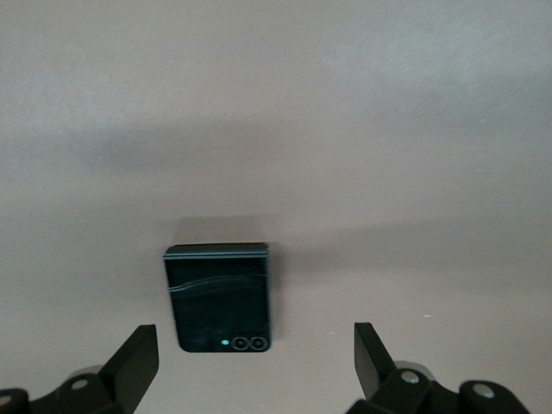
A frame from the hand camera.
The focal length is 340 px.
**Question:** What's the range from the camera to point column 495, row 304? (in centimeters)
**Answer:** 24.5 cm

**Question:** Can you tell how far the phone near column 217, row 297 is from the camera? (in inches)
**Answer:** 9.1 in

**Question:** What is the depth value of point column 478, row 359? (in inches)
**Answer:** 10.2 in

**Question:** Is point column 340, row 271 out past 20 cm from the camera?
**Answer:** yes

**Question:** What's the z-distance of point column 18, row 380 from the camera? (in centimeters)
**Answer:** 27.8 cm

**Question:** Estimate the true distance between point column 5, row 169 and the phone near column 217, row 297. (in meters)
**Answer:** 0.169 m

